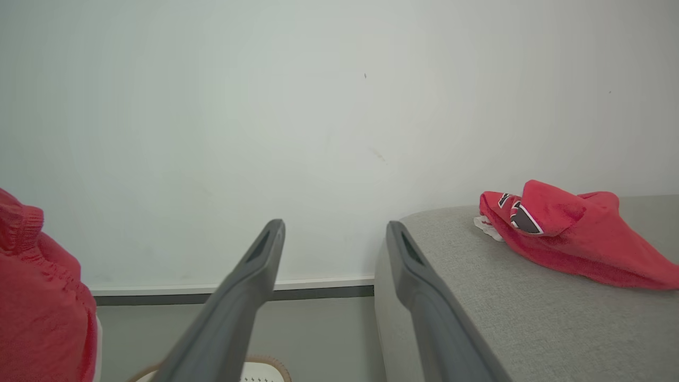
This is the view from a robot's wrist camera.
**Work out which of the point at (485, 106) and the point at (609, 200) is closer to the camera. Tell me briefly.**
Going with the point at (609, 200).

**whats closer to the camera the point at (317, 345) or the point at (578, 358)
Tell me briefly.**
The point at (578, 358), I think.

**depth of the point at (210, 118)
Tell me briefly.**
Maybe 571 mm.

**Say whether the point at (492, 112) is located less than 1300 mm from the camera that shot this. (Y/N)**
Y

